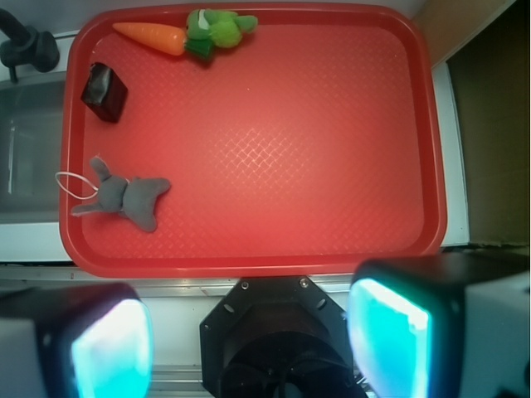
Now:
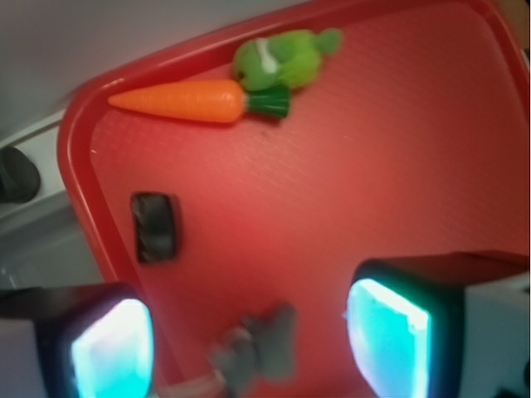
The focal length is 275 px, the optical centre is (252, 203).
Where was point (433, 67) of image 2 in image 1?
[329, 64]
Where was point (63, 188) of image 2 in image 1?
[66, 68]
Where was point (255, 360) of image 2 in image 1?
[125, 193]
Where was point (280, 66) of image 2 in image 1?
[209, 26]
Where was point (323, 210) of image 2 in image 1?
[217, 129]
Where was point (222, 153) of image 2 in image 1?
[166, 74]
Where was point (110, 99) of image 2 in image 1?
[114, 24]
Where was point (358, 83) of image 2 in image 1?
[269, 59]
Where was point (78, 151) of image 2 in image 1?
[84, 48]
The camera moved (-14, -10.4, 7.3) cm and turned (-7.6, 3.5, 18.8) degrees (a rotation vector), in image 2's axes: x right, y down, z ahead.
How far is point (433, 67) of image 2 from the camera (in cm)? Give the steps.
Same point in image 1: (329, 64)
Lens distortion: too large to triangulate
Estimated depth ≈ 21.1 cm
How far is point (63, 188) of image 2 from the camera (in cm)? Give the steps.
Same point in image 1: (66, 68)
Lens distortion: too large to triangulate
Estimated depth ≈ 20.0 cm
